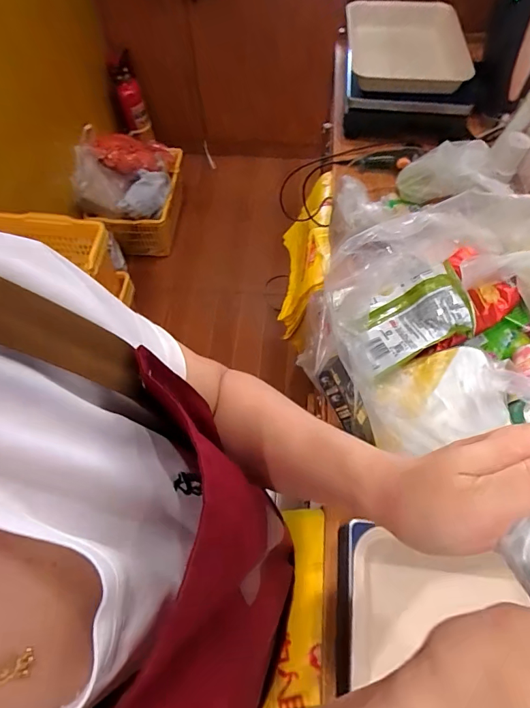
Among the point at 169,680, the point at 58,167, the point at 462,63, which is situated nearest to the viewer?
the point at 169,680

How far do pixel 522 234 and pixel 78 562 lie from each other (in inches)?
29.09

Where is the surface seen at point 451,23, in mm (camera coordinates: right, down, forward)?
(456, -805, 1019)

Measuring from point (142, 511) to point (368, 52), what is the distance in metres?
1.250

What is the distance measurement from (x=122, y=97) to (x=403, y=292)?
5.256 ft

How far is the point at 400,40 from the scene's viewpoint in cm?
105.1

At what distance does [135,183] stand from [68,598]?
1.563 m

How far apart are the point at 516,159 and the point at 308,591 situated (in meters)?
0.888

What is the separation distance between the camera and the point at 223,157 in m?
2.019

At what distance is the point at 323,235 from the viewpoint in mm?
964

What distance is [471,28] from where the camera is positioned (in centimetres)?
107.5

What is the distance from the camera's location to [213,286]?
171.7cm

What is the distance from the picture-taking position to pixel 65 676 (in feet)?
0.564

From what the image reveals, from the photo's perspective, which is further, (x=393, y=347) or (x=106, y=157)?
(x=106, y=157)

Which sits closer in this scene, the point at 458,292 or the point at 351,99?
the point at 458,292

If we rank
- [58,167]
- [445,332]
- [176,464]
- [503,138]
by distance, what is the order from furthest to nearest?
[58,167], [503,138], [445,332], [176,464]

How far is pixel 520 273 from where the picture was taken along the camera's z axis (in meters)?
0.597

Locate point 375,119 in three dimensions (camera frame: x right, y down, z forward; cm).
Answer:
(25.6, -54.0, 96.4)

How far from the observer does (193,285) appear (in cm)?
173.4

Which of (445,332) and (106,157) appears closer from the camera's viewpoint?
(445,332)

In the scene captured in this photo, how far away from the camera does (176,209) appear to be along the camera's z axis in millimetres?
1698

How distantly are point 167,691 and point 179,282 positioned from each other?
1626 millimetres

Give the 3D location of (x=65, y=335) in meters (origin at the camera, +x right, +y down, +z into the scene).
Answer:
(-0.097, -0.009, 0.204)
